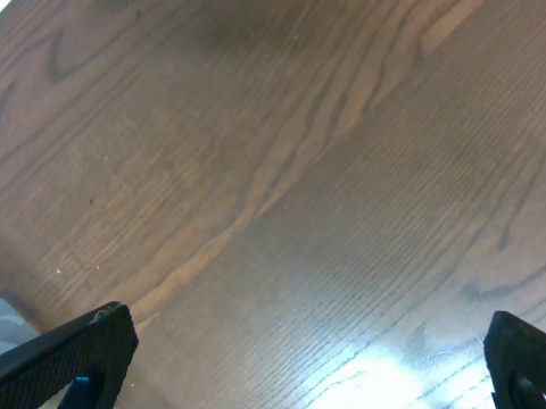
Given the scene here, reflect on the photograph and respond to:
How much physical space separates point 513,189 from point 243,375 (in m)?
0.315

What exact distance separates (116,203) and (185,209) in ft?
0.243

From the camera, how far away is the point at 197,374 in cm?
37.7

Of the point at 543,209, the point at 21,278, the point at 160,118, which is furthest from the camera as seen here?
the point at 21,278

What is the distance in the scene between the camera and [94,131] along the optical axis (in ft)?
1.297

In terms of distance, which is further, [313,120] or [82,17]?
[82,17]

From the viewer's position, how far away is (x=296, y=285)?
35.9cm

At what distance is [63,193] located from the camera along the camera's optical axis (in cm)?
40.2

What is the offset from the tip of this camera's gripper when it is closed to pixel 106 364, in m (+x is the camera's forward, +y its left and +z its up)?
(-0.005, 0.047, -0.003)

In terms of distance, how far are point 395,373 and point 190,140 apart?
302 millimetres

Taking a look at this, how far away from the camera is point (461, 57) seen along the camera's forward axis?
330mm

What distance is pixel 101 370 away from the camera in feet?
0.287

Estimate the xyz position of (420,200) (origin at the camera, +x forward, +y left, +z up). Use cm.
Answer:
(33.7, -13.9, 0.4)

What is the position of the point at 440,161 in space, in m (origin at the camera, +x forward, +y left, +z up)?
(0.334, -0.158, 0.040)

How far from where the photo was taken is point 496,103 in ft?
1.065

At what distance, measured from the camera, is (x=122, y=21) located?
1.276 ft

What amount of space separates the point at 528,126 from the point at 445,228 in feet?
0.399

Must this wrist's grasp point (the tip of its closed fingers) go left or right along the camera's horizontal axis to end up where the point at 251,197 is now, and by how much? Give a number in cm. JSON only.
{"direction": "left", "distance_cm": 2.8}

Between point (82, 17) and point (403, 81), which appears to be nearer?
point (403, 81)

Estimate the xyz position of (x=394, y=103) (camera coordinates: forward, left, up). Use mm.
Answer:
(341, -116, 96)

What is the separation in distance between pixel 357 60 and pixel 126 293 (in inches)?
12.89

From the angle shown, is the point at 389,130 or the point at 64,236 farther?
the point at 64,236

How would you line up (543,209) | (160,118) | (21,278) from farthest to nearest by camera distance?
(21,278) → (160,118) → (543,209)

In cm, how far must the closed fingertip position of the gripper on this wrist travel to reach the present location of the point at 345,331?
27.8

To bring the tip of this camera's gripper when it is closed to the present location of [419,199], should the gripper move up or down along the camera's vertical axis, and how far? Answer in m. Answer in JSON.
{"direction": "up", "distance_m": 0.039}

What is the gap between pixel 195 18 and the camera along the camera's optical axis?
375 millimetres

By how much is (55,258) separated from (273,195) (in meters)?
0.240
